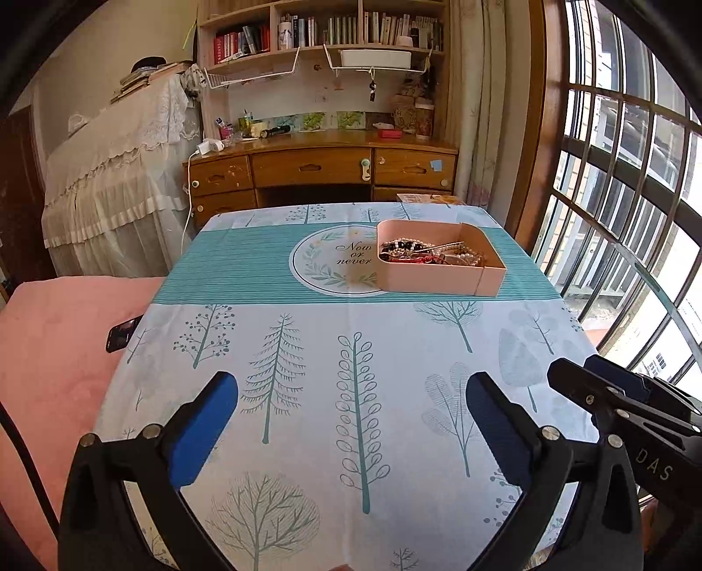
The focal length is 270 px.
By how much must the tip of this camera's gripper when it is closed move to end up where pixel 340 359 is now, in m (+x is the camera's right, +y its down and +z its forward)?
(-0.009, 0.031, 0.151)

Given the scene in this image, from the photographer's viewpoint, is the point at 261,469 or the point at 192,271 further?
the point at 192,271

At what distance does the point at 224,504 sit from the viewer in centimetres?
16.1

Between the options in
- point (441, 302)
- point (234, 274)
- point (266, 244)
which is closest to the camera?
point (441, 302)

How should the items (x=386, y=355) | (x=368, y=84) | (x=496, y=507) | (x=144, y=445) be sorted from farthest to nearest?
1. (x=368, y=84)
2. (x=386, y=355)
3. (x=496, y=507)
4. (x=144, y=445)

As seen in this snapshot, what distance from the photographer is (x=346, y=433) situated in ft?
0.72

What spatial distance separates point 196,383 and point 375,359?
20.0 cm

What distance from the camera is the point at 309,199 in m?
1.19

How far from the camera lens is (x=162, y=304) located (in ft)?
1.15

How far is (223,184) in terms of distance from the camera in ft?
3.34

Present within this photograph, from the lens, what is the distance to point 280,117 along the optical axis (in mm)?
1259

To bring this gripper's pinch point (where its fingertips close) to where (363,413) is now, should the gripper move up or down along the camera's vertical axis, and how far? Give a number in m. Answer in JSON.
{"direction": "down", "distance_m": 0.072}

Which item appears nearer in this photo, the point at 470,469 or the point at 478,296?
the point at 470,469

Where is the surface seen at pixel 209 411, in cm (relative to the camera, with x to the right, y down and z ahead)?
(-5.2, 4.2, 8.4)

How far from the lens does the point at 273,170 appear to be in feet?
3.26

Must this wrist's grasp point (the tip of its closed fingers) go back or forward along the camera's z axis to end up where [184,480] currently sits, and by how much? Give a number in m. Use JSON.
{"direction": "back", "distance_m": 0.073}

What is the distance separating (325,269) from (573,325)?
0.40m

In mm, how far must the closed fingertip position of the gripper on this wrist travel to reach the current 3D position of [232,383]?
56

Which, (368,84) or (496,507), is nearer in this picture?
(496,507)

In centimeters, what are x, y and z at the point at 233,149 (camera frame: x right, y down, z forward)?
(-50.5, -64.5, 97.4)

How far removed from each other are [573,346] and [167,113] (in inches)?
63.63

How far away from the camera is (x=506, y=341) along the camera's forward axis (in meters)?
0.29

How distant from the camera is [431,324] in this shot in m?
0.32

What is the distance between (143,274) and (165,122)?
836 millimetres

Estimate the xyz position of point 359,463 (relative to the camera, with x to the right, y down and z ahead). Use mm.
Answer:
(9, 140, 199)

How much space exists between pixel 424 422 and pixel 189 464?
0.21 m

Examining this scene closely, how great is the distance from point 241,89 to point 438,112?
110.2 centimetres
